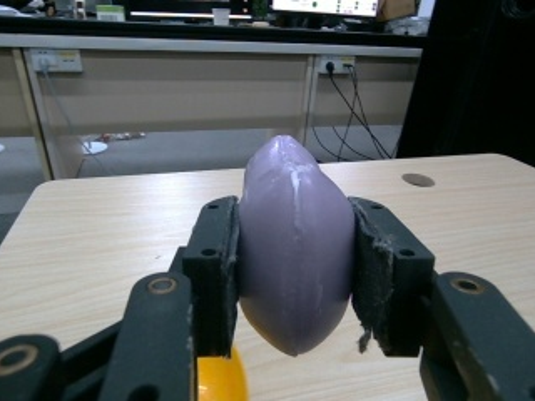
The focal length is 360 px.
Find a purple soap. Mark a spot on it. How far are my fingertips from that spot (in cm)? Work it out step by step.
Where the fingertips would meet: at (293, 224), depth ≈ 11.4 cm
Purple soap: at (295, 208), depth ≈ 8.1 cm
Ahead = object depth − fingertip depth = 8.1 − 11.4 = -3.3 cm
Right of the fingertips ≈ -0.2 cm
Down from the fingertips ≈ -0.6 cm
Distance = √(ahead² + right² + down²) = √((-3.3)² + (-0.2)² + (-0.6)²) = 3.4 cm
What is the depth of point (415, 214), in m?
0.482
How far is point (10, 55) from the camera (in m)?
1.214
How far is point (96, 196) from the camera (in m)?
0.461
